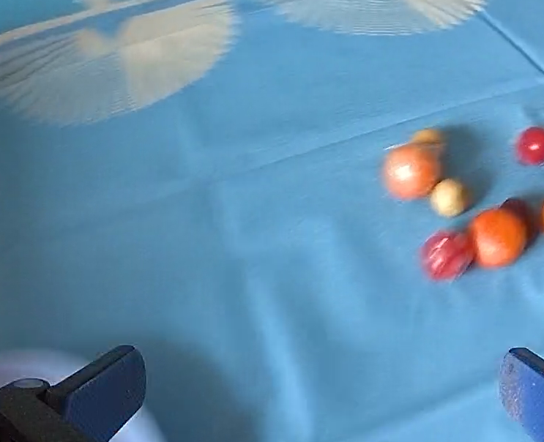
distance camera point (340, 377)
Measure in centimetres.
About 29.3 centimetres.

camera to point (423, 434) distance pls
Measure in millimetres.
About 264 millimetres.

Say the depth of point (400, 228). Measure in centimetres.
About 35.5 centimetres.

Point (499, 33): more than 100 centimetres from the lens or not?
No.

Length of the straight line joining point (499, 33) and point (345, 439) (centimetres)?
About 41.7 centimetres.

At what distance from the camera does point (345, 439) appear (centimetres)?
About 26.9 centimetres.

